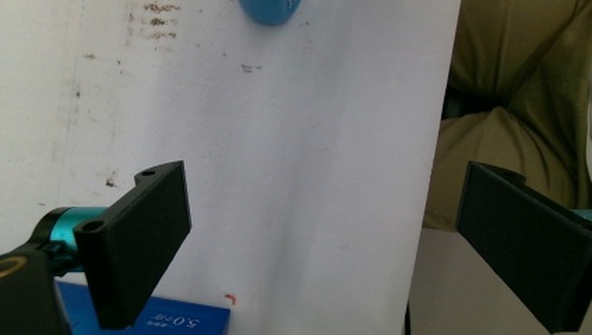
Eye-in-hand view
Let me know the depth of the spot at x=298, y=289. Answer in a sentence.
The spot at x=298, y=289 appears at a camera distance of 9.7 in.
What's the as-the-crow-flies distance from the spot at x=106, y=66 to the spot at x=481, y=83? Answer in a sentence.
The estimated distance from the spot at x=481, y=83 to the spot at x=106, y=66 is 17.8 in.
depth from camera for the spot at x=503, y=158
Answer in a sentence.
The range from the camera to the spot at x=503, y=158 is 14.3 in.
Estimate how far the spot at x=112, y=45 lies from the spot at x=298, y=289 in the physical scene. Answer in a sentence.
The Euclidean distance from the spot at x=298, y=289 to the spot at x=112, y=45 measures 9.7 in.
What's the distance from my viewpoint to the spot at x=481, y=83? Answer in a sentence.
Looking through the camera, the spot at x=481, y=83 is about 16.6 in away.
